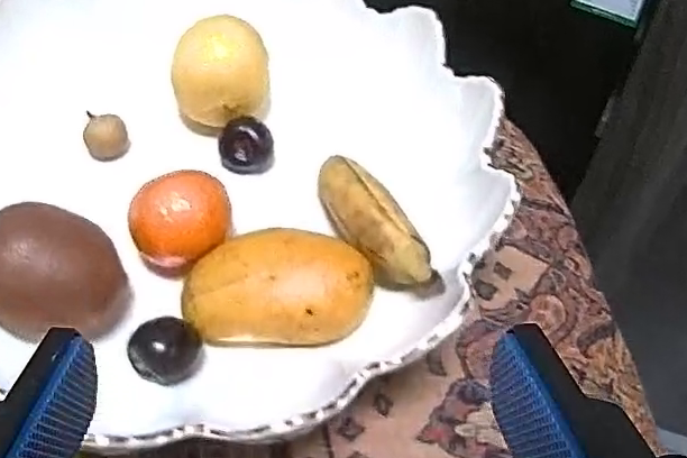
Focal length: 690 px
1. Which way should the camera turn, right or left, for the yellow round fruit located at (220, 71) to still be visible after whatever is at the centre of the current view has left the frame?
Left.
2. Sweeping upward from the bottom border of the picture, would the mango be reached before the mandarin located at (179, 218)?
Yes.
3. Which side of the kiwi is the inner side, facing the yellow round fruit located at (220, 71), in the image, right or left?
Right.
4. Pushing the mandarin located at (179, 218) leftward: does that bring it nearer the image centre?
No.
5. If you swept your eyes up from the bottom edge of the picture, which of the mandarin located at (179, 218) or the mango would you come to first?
The mango.
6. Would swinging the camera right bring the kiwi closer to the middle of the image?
No.
